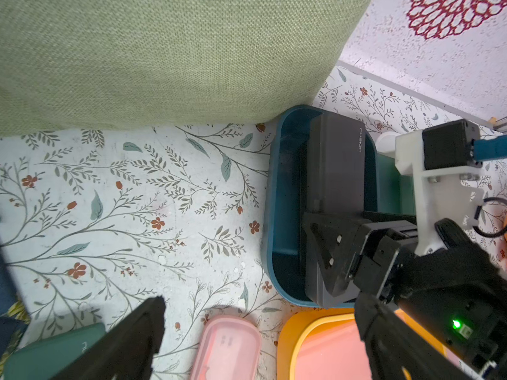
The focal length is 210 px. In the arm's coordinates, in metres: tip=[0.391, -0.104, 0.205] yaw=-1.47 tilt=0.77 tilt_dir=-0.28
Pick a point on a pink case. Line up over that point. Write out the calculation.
Pink case: pixel (231, 339)
Where the gripper would land: (215, 265)
Error right in the image ~ 0.021 m
Error up in the image ~ -0.079 m
Image right, in the arm's axes = (cos(yaw), sin(yaw)) = (cos(-1.47), sin(-1.47)) = (0.101, -0.995)
Image up, in the arm's axes = (-sin(yaw), cos(yaw)) = (0.995, 0.101)
Move = error right * image right + error up * image up = 0.021 * (0.101, -0.995) + (-0.079) * (0.995, 0.101) = (-0.076, -0.029) m
Goal = tip + move = (0.391, -0.104) + (-0.076, -0.029) = (0.315, -0.133) m
Distance to move = sqrt((-0.076)**2 + (-0.029)**2) = 0.081 m
Lined up before moving (within 0.02 m)? 0.081 >= 0.02, so no
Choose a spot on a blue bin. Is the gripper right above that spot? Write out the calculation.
Blue bin: pixel (282, 203)
Where the gripper would land: (215, 265)
Error right in the image ~ 0.094 m
Error up in the image ~ 0.081 m
Image right, in the arm's axes = (cos(yaw), sin(yaw)) = (cos(-1.47), sin(-1.47)) = (0.101, -0.995)
Image up, in the arm's axes = (-sin(yaw), cos(yaw)) = (0.995, 0.101)
Move = error right * image right + error up * image up = 0.094 * (0.101, -0.995) + 0.081 * (0.995, 0.101) = (0.090, -0.085) m
Goal = tip + move = (0.391, -0.104) + (0.090, -0.085) = (0.481, -0.189) m
Distance to move = sqrt(0.090**2 + (-0.085)**2) = 0.124 m
Lined up (within 0.02 m)? 0.124 >= 0.02, so no
